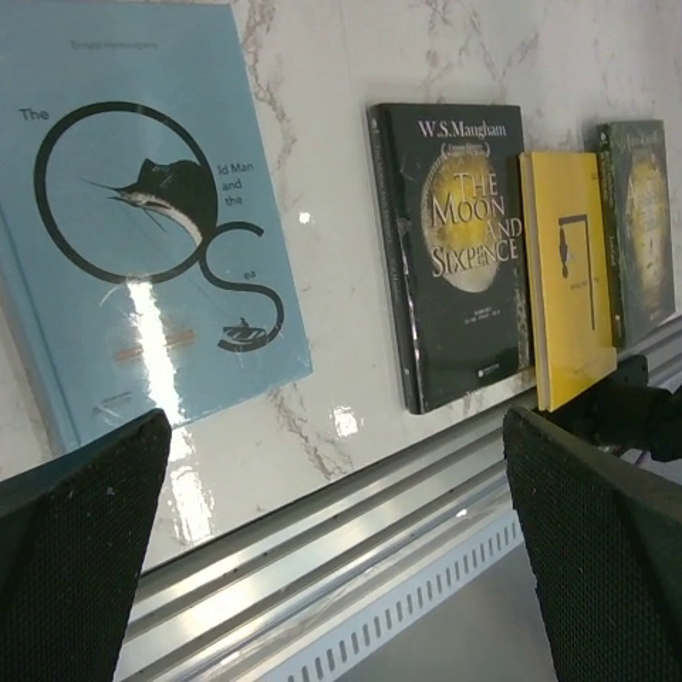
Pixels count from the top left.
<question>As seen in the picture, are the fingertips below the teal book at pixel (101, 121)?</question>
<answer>yes</answer>
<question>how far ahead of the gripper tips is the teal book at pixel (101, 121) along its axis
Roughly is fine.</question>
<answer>7in</answer>
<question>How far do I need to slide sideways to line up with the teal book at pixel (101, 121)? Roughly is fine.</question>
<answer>4in to the left</answer>
